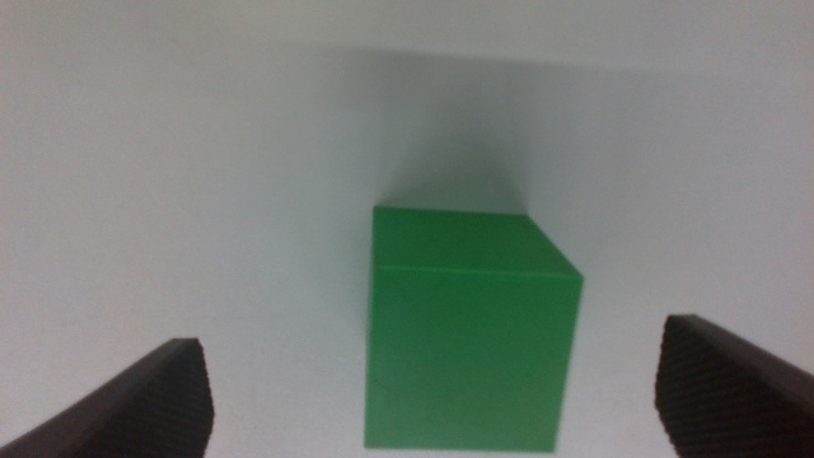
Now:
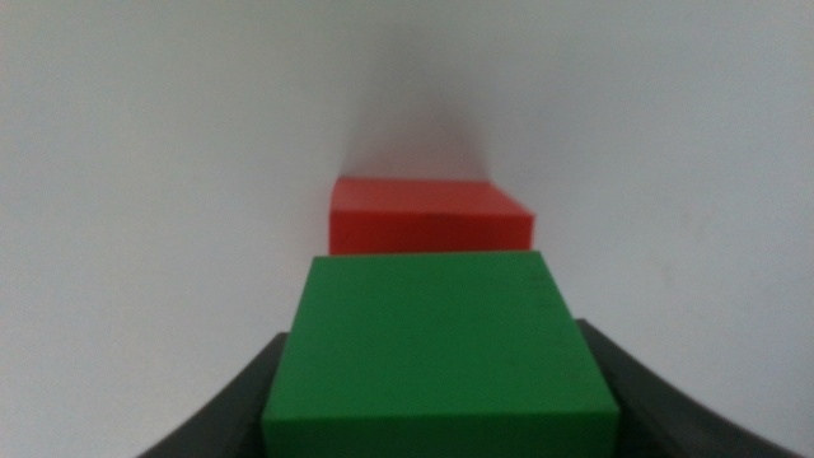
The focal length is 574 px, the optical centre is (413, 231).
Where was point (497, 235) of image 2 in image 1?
moved
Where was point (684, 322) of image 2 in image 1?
out of view
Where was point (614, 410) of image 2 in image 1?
on the gripper
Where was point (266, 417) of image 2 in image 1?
on the gripper
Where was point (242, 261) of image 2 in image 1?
out of view
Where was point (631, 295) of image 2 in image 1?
out of view
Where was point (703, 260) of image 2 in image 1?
out of view
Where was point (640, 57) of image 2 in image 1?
out of view
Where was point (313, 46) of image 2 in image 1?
out of view
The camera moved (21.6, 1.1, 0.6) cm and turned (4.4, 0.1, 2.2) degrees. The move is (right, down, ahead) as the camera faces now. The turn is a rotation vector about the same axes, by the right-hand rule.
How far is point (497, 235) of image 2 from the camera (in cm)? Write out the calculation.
Match in image 1: it moved, so can't triangulate
Depth by eye ~ 13.7 cm
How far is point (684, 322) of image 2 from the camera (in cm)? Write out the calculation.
Match in image 1: out of view, so can't triangulate
Depth by eye ~ 19.8 cm
